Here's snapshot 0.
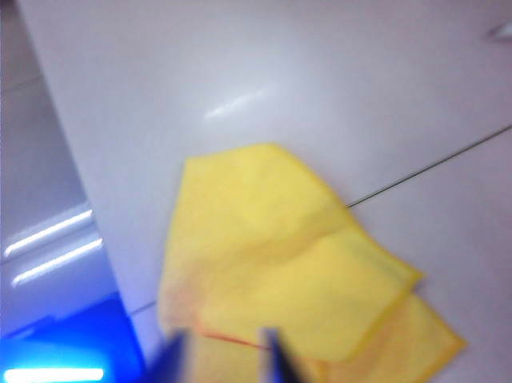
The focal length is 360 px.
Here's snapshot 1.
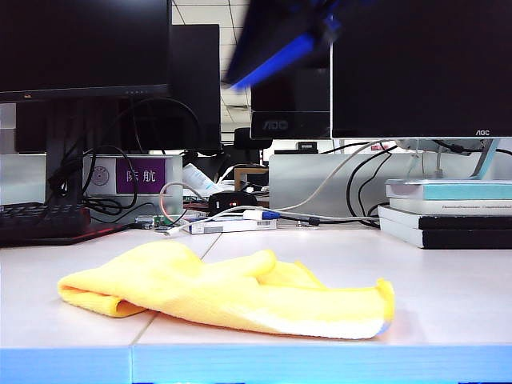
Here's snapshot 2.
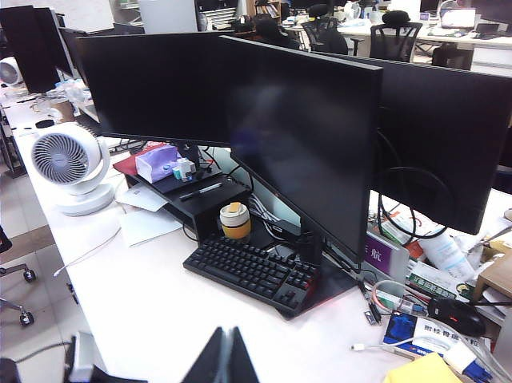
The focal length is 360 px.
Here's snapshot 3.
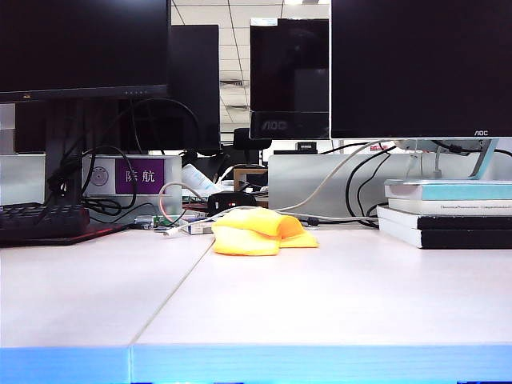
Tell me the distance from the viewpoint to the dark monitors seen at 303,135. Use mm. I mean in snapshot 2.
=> around 662 mm
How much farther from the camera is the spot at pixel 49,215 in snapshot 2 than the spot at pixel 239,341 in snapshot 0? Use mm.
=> 1086 mm
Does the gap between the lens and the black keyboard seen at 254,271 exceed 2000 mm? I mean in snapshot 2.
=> no
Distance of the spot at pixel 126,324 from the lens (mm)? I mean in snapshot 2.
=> around 871 mm
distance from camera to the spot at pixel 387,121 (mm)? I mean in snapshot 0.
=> around 340 mm
